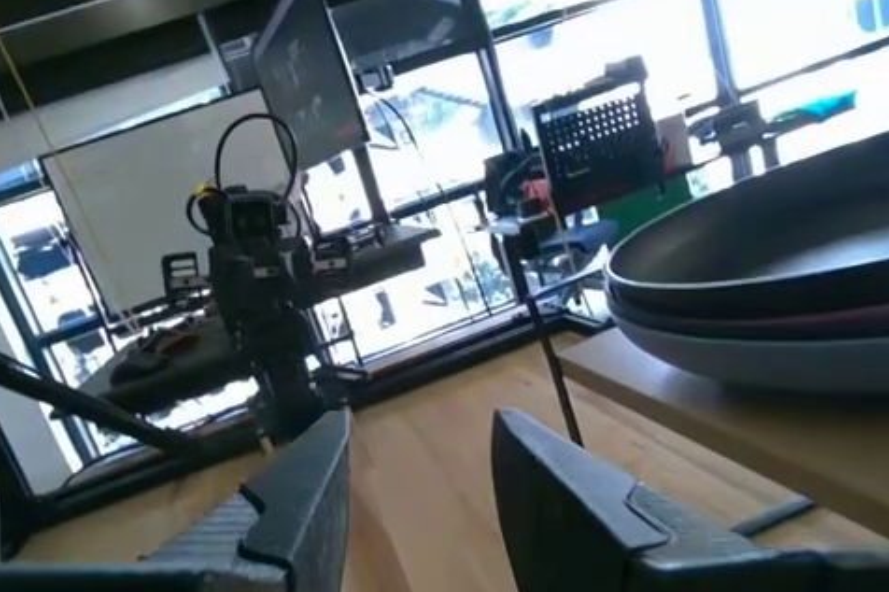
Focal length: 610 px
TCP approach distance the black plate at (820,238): 0.189 m
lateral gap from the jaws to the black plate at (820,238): right by 0.207 m
